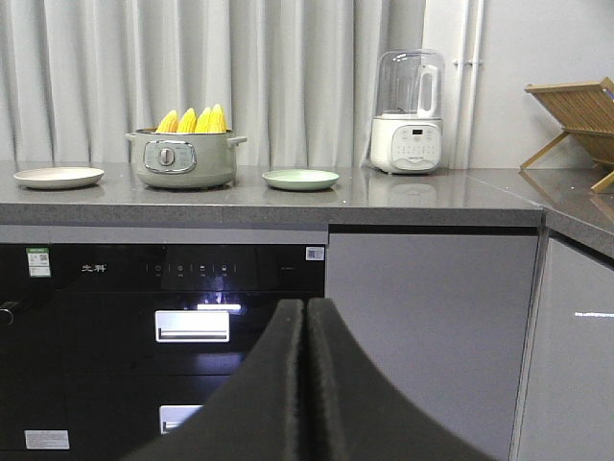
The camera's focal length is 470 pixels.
Where along the depth axis is the corn at <167, 125>, counting from the camera, in meters? Leave out the unit. -> 1.23
I need the length of the white blender at <406, 132>. (Unit: meters) Leave out the unit. -> 0.36
